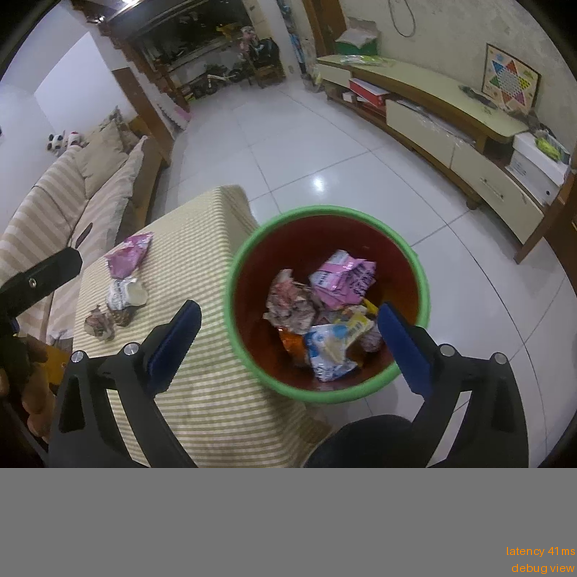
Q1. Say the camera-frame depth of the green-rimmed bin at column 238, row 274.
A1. 28.0 cm.

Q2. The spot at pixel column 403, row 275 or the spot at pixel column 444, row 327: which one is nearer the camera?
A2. Should be the spot at pixel column 403, row 275.

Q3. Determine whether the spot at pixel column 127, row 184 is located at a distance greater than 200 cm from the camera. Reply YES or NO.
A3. NO.

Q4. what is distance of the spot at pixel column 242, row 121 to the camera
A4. Approximately 182.5 cm.

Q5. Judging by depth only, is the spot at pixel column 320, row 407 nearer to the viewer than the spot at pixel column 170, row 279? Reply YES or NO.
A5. NO.

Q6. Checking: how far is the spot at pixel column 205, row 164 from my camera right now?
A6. 151.1 cm from the camera.

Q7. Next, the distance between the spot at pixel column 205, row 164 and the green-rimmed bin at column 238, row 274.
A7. They're about 149.3 cm apart.

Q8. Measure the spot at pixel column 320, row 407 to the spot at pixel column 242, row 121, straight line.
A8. I'd say 215.4 cm.

